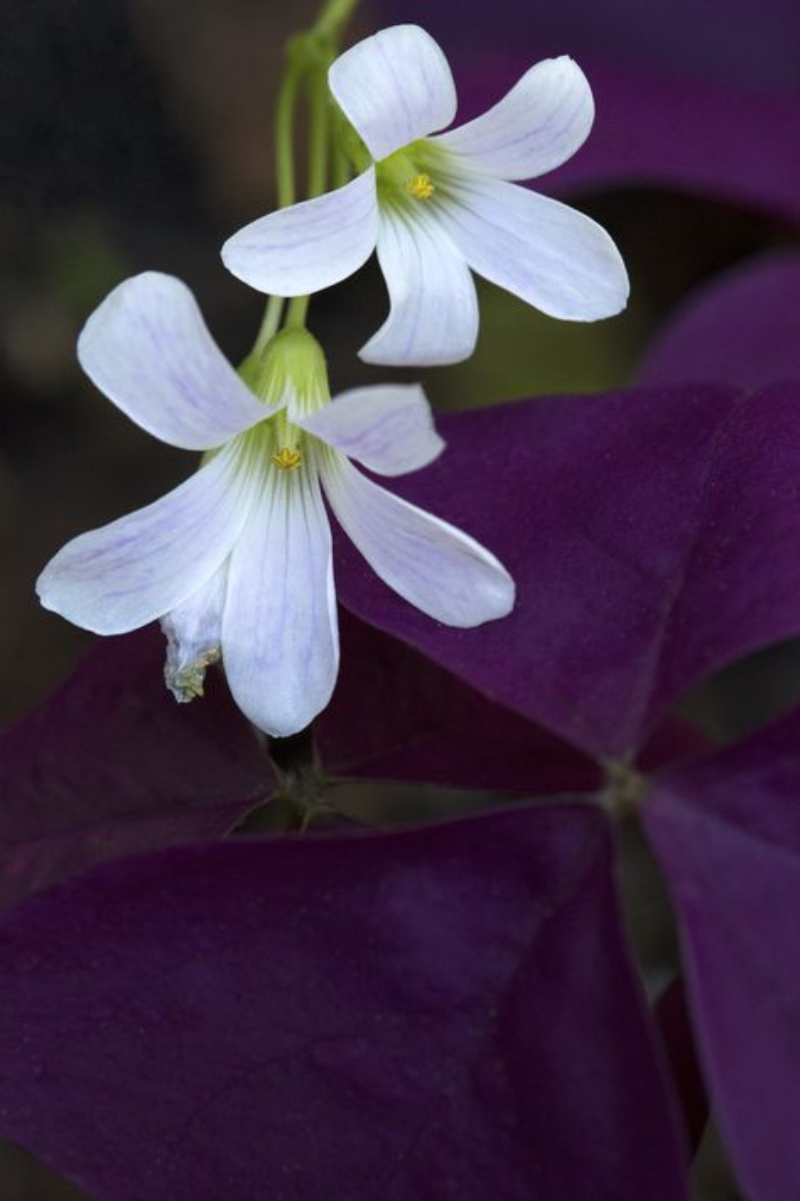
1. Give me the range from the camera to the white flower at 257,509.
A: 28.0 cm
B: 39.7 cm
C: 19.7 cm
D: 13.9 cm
D
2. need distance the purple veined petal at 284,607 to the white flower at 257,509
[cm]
0.8 cm
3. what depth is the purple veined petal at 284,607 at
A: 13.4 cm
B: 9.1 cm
A
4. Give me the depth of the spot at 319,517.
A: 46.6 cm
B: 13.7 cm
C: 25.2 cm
B
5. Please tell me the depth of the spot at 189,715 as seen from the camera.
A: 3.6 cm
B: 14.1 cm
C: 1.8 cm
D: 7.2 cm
B
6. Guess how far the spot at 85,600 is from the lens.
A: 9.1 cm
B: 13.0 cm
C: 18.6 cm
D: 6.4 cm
B
